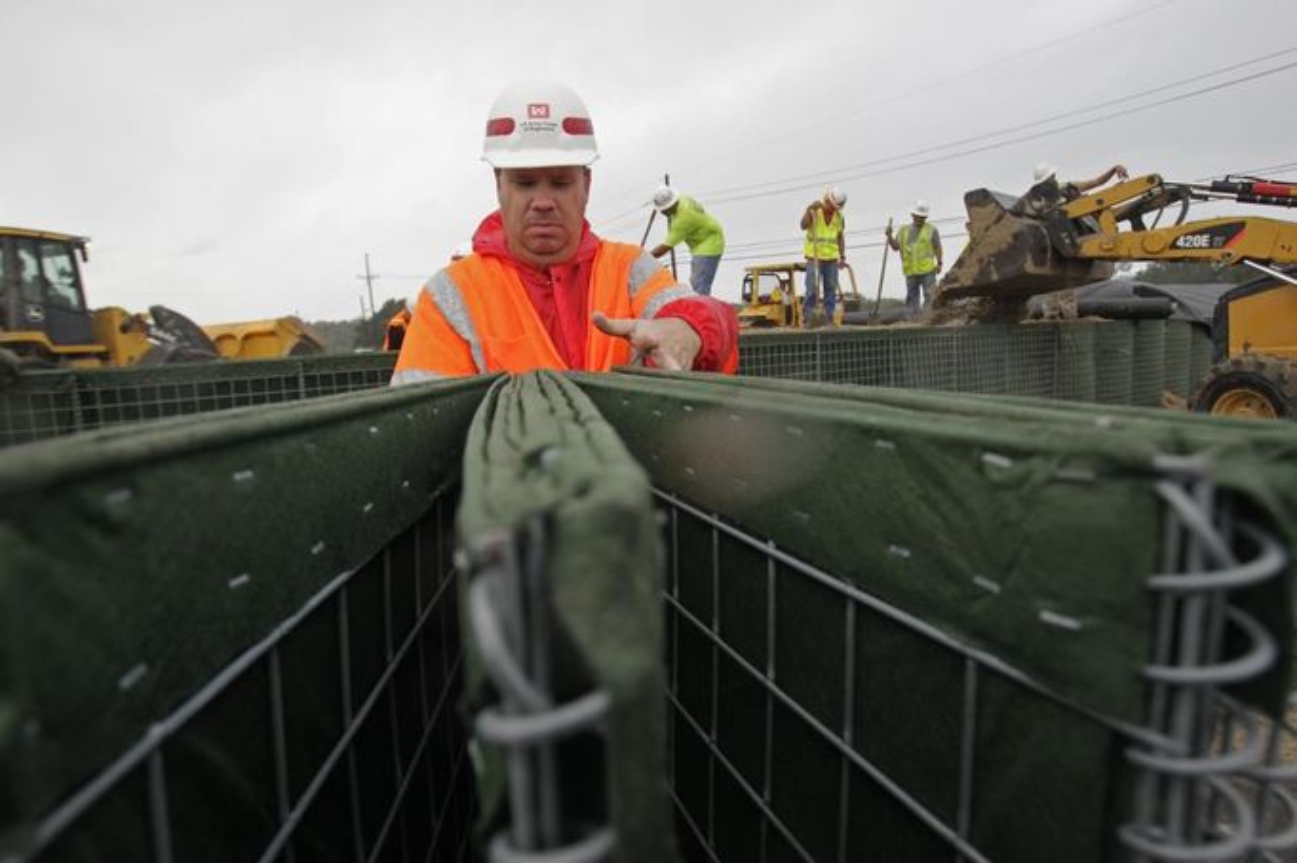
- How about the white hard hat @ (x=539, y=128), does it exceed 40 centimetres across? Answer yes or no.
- No
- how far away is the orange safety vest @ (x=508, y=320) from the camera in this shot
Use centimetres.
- About 179.7 centimetres
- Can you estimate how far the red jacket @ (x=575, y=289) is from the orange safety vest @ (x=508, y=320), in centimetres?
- About 17.1 centimetres
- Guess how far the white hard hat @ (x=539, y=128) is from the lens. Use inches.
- About 68.9 inches
